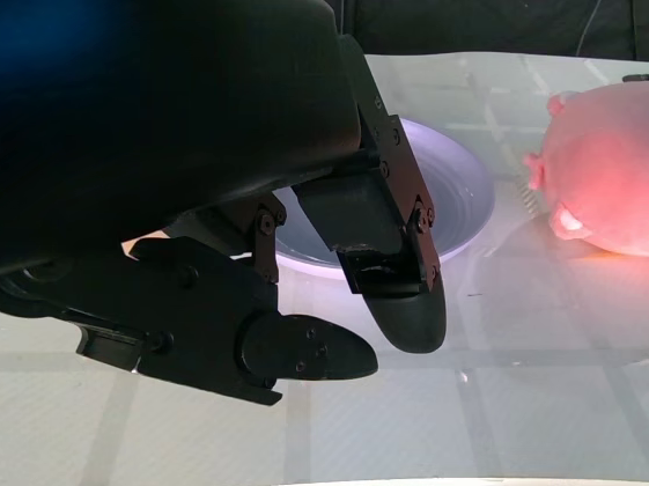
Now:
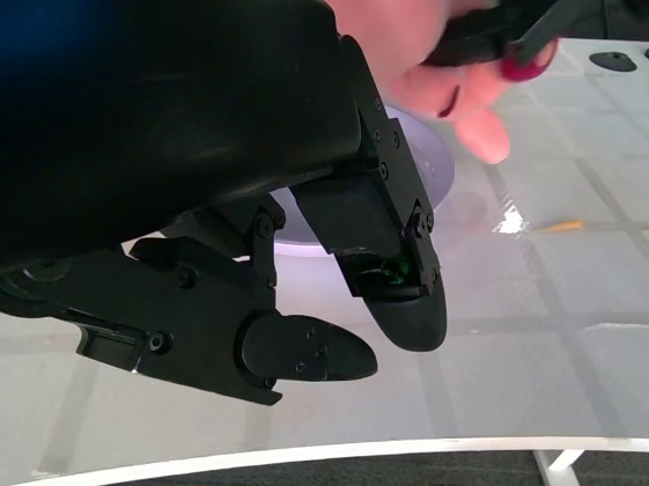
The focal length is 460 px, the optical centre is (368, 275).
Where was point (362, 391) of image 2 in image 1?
[403, 424]
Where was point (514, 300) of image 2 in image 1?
[556, 331]
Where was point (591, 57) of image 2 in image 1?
[625, 79]
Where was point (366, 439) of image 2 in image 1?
[408, 475]
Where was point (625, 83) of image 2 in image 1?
out of view
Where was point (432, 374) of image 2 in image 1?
[474, 408]
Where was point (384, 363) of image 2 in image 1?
[425, 395]
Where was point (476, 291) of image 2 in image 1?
[516, 320]
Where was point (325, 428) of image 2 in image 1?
[366, 462]
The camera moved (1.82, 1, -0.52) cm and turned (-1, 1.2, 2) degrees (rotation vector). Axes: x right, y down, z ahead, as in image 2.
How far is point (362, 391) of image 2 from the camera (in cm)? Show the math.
Match in image 1: (403, 424)
Lens distortion: small
With the camera's turn undone = (403, 424) rotated by (1, -1.2, -2) degrees = (398, 414)
Parallax in x = 398 - 362 = 36 px
Pixels from centre = 398 - 368 = 30 px
Depth = (focal length × move right - pixels from centre × move ahead) / parallax = (460 × 1.82 - 30 × (-0.52)) / 36 = (837.2 - (-15.6)) / 36 = 852.8 / 36 = 23.7 cm
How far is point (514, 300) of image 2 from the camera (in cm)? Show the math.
Match in image 1: (556, 331)
Lens distortion: small
With the camera's turn undone = (556, 331) rotated by (1, -1.2, -2) degrees = (546, 316)
Parallax in x = 546 - 514 = 32 px
Pixels from centre = 546 - 368 = 178 px
Depth = (focal length × move right - pixels from centre × move ahead) / parallax = (460 × 1.82 - 178 × (-0.52)) / 32 = (837.2 - (-92.56)) / 32 = 929.76 / 32 = 29.1 cm
